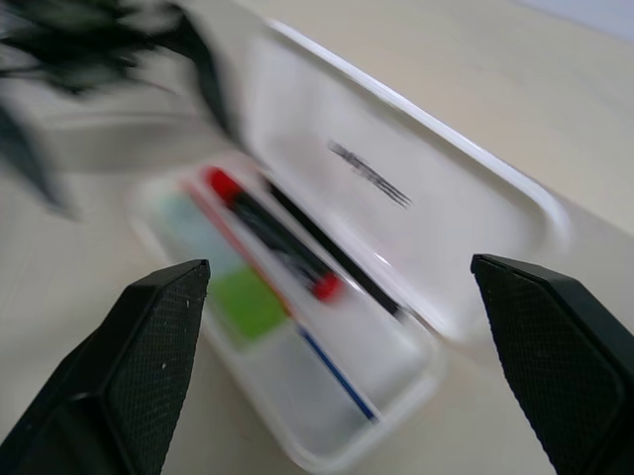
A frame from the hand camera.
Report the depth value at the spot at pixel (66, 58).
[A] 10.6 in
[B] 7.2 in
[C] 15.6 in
[B]
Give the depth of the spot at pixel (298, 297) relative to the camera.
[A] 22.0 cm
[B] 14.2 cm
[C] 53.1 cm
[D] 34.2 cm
[A]
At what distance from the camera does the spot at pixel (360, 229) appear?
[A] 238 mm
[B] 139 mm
[A]
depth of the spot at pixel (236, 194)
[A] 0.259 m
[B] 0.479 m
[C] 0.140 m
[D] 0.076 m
[A]
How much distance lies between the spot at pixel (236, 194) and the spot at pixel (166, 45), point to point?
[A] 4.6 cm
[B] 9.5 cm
[B]
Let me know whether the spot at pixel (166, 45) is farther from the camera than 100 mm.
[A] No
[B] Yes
[B]
